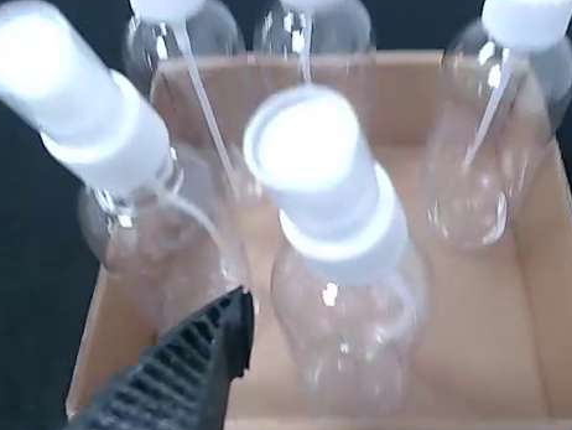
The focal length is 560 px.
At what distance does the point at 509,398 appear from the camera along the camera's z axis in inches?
7.81

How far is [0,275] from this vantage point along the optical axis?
0.240 metres

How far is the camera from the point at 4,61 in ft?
0.309

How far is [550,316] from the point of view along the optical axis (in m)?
0.199

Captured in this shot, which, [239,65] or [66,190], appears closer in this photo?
[239,65]

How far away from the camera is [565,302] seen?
191 millimetres

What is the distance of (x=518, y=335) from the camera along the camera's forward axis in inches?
8.25

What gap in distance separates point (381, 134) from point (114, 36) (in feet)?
0.498

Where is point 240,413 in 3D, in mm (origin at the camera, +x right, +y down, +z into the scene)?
(-17, 73, 207)

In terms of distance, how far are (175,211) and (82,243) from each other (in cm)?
11.8

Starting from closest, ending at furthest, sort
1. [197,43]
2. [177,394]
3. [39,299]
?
[177,394] < [197,43] < [39,299]

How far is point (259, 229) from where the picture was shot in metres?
0.245

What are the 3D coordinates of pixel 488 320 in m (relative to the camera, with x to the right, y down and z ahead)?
(0.078, 0.040, 0.213)

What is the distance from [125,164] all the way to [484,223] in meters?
0.149

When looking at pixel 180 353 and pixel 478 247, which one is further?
pixel 478 247

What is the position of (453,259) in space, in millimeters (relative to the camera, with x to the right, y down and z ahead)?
(68, 18, 227)

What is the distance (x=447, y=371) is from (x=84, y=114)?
0.159 m

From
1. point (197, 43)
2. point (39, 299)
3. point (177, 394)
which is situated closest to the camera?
point (177, 394)

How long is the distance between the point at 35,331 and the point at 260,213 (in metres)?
0.101

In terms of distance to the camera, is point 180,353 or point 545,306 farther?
point 545,306

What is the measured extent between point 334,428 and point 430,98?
14.4 cm

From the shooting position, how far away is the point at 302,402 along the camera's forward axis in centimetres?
20.6

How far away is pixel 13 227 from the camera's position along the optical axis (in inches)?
9.86
